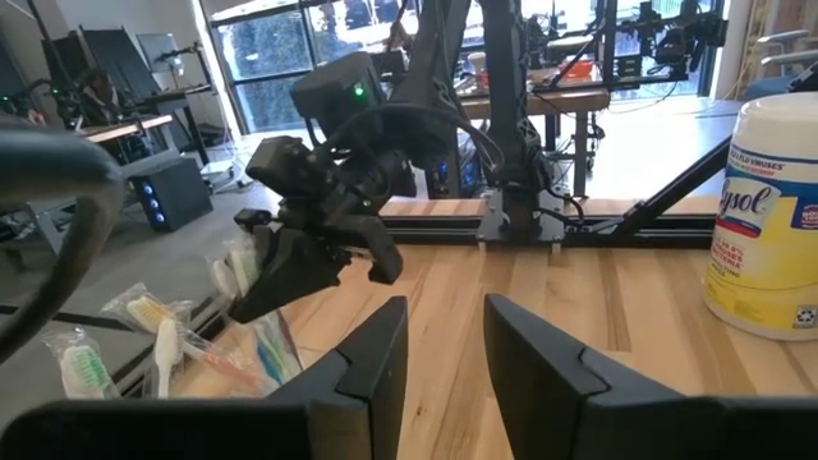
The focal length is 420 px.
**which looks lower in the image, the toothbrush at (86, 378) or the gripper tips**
the toothbrush at (86, 378)

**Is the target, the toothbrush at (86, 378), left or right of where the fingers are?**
left

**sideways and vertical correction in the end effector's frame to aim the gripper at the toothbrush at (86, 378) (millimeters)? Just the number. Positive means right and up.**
[-207, -111]

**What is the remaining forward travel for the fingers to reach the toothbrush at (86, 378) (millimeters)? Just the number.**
105

